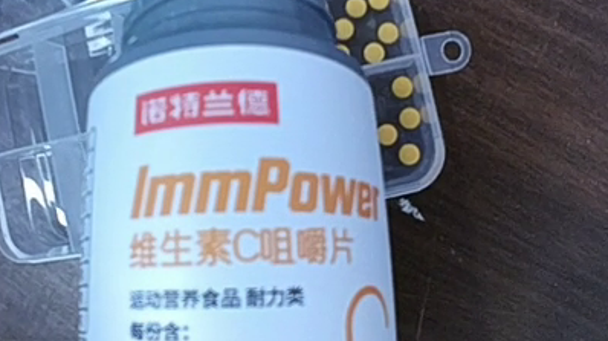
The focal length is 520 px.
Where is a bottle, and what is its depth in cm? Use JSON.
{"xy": [236, 326], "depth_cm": 5.8}
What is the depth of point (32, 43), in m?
0.146
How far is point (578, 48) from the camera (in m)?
0.130
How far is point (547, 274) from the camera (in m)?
0.130
